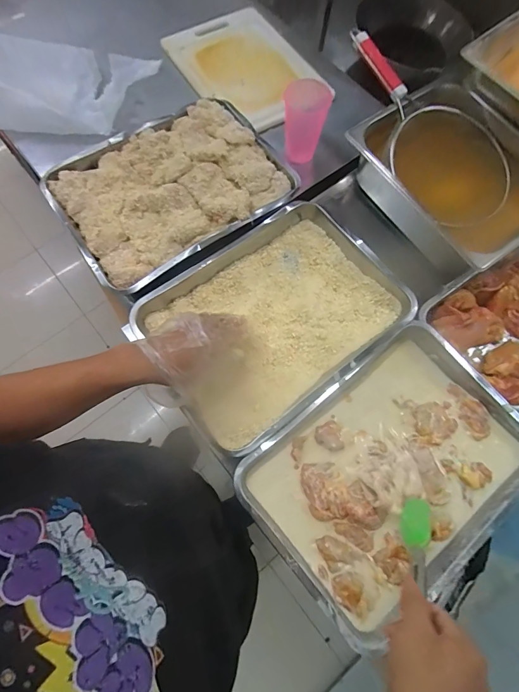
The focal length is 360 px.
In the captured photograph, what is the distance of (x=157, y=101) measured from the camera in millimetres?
777

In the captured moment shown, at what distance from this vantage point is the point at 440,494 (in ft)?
1.646

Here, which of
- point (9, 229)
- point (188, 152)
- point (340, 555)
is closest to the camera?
point (340, 555)

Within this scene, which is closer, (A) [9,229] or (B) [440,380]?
(B) [440,380]

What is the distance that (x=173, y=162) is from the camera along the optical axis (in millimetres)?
604

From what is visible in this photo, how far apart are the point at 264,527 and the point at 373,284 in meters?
0.406

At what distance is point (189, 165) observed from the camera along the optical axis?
607 millimetres

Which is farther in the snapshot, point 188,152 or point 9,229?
point 9,229

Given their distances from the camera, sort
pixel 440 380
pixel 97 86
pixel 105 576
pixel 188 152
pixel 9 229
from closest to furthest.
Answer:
pixel 105 576 → pixel 440 380 → pixel 188 152 → pixel 97 86 → pixel 9 229

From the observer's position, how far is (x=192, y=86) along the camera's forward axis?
792mm

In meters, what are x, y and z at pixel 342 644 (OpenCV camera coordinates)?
(0.275, 0.994, 1.181)

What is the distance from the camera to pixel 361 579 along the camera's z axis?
1.561ft

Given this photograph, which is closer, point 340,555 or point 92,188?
point 340,555

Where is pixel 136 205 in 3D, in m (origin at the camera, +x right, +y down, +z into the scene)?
(-0.207, -0.237, 0.597)

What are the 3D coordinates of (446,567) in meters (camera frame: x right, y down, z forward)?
(0.241, 0.286, 0.458)

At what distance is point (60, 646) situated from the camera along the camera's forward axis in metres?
0.175

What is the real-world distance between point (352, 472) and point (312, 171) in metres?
0.578

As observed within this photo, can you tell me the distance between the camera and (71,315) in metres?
1.543

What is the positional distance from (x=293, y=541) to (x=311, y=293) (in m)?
0.373

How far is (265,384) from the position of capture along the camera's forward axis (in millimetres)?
539

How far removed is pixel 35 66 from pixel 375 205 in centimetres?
74.5

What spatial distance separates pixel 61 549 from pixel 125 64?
0.937 metres

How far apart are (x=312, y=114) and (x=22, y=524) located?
0.729m
